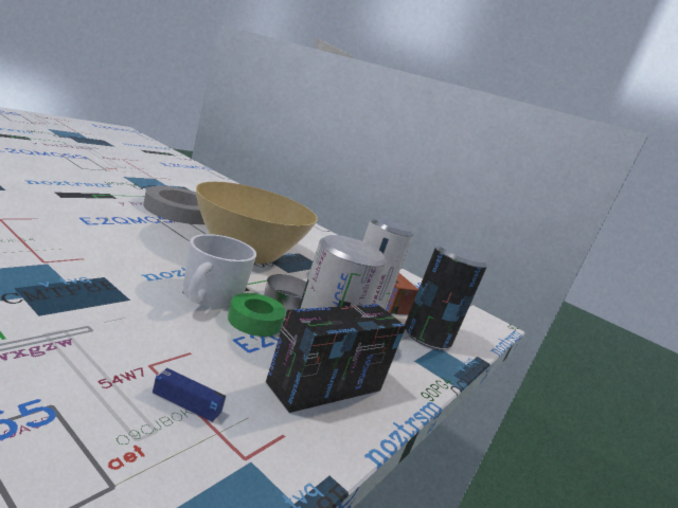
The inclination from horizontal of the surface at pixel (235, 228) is 65 degrees.
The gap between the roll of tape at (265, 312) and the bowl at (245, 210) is 10.5 centimetres.
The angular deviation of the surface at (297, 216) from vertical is 24 degrees.
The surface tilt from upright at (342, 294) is 0 degrees.
